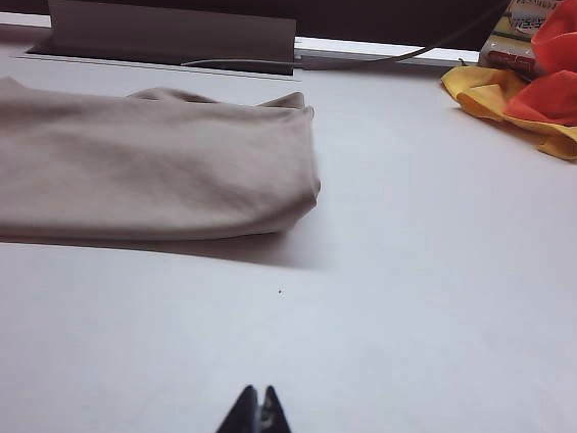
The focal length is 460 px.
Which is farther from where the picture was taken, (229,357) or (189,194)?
(189,194)

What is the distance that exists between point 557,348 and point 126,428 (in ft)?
0.820

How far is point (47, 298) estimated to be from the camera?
0.946 ft

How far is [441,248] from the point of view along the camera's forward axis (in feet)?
1.171

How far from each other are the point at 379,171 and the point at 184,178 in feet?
0.630

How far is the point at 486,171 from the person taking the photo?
47.0 centimetres

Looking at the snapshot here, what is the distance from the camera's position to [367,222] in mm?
379

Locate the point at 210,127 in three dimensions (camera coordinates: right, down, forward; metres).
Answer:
(-0.072, -0.083, 0.434)

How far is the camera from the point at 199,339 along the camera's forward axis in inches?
10.64

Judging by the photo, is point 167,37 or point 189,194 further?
point 167,37

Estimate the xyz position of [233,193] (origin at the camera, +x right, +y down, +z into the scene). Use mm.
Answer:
(-41, -17, 343)

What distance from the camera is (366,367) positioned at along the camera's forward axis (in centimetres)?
26.2

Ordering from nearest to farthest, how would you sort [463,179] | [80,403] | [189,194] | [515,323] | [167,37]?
[80,403], [515,323], [189,194], [463,179], [167,37]

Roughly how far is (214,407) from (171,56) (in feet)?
1.946

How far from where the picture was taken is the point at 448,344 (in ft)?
0.915

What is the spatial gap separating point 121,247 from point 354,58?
1.826ft

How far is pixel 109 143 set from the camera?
41.0cm

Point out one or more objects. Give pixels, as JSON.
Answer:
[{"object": "grey cable box", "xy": [173, 34]}]
